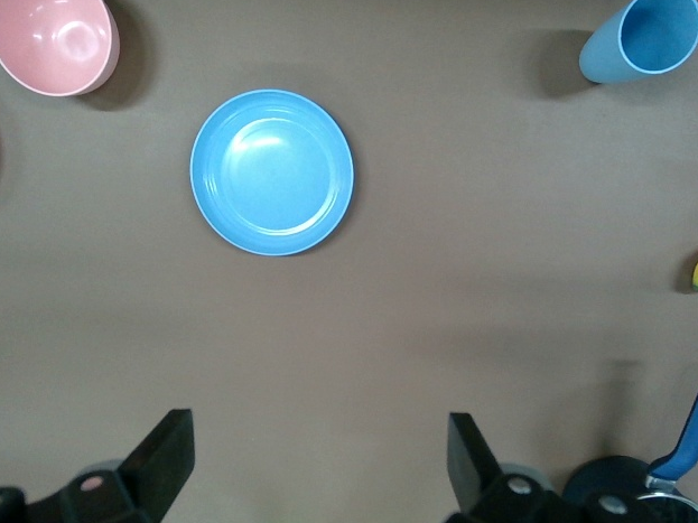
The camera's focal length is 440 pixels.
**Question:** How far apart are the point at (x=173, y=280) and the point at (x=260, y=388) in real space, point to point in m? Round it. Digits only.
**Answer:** 0.19

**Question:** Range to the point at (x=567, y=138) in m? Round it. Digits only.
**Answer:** 0.53

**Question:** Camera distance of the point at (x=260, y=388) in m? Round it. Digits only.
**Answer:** 0.61

